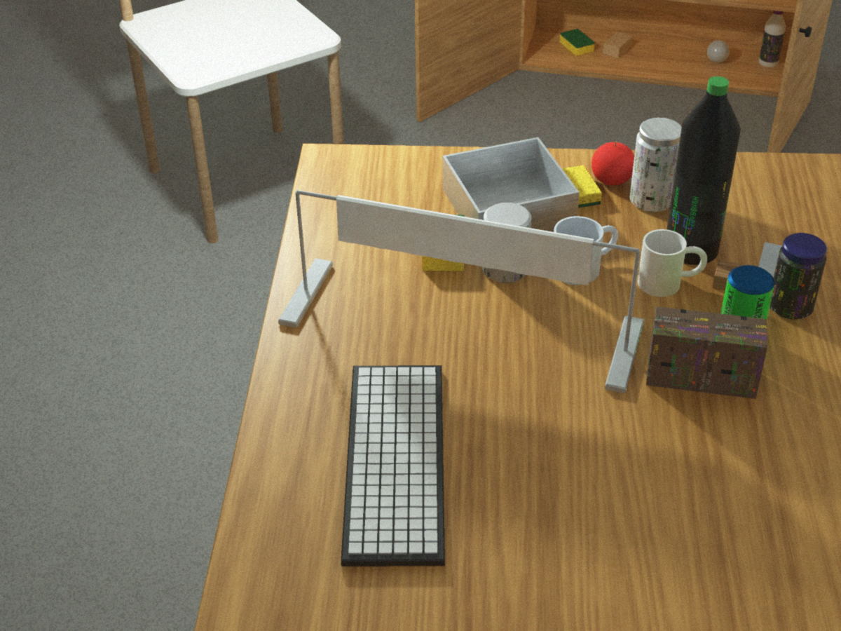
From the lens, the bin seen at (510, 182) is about 221 centimetres away.
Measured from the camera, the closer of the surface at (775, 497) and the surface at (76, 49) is the surface at (775, 497).
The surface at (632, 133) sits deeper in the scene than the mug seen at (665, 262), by 168 centimetres.
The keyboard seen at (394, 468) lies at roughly 168 centimetres from the camera.
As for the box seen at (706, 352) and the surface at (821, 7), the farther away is the surface at (821, 7).
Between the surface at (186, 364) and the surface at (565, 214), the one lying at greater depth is the surface at (186, 364).
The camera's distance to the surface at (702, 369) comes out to 178 centimetres.
